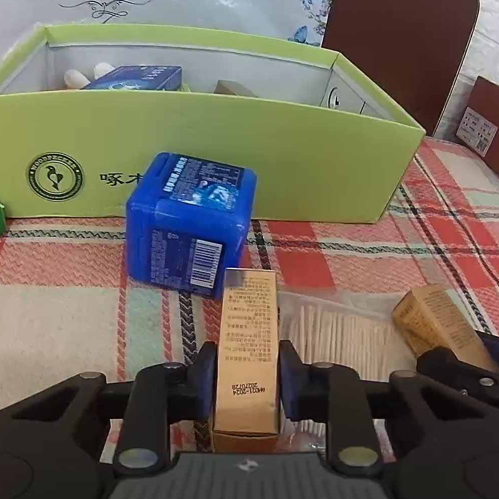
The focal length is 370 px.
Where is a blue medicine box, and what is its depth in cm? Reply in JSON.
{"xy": [189, 209], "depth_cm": 16.5}
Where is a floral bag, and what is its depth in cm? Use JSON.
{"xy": [281, 0], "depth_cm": 32.8}
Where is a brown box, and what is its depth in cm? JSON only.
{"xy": [426, 316], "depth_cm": 18.9}
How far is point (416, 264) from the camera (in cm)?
26.1
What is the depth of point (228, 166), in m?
0.195
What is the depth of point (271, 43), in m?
0.303
